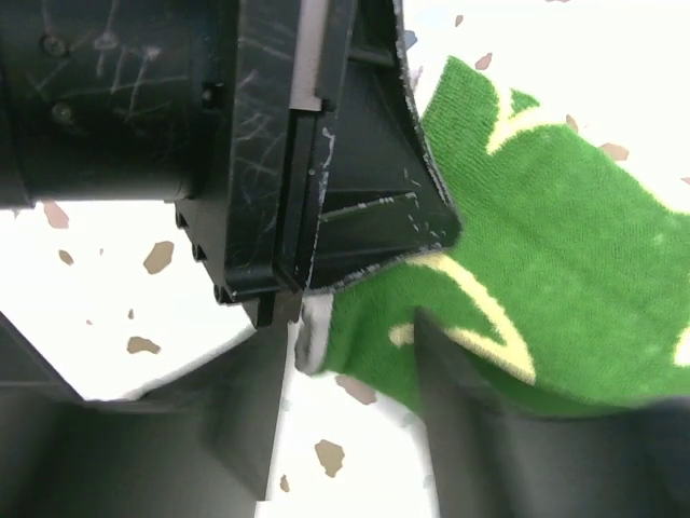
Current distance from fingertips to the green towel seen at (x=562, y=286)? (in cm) 8.4 centimeters
